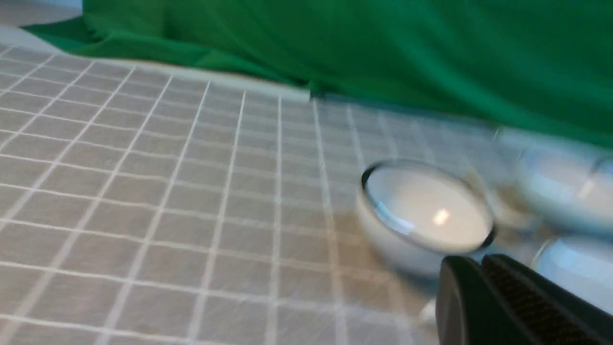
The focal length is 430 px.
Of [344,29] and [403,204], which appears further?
[344,29]

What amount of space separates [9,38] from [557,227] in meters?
0.72

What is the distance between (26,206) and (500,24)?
60.8 centimetres

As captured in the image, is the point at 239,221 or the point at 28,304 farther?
the point at 239,221

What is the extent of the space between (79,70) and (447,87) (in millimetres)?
502

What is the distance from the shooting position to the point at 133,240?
1.056ft

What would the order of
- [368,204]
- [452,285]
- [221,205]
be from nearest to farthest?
1. [452,285]
2. [368,204]
3. [221,205]

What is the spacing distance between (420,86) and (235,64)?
0.901ft

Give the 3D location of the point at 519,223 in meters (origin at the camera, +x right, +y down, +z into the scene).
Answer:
(0.217, 0.047, 0.447)

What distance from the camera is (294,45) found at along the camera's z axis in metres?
0.62

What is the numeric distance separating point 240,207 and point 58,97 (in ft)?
0.84

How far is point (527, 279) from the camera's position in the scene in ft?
0.32

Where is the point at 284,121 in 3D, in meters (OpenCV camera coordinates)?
(-0.029, -0.070, 0.539)

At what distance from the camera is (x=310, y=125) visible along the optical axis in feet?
1.79

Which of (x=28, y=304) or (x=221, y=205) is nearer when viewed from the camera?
(x=28, y=304)

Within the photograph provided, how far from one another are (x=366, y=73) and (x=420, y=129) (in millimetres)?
116

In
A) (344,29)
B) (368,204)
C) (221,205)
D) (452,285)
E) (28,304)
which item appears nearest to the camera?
(452,285)

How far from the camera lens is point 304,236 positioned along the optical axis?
36.8cm

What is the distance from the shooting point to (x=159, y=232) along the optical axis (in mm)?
335

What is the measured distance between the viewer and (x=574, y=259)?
1.353 ft

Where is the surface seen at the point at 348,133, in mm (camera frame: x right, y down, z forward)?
(51, -56, 551)

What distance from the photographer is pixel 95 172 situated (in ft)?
1.24

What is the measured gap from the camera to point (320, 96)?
634 mm
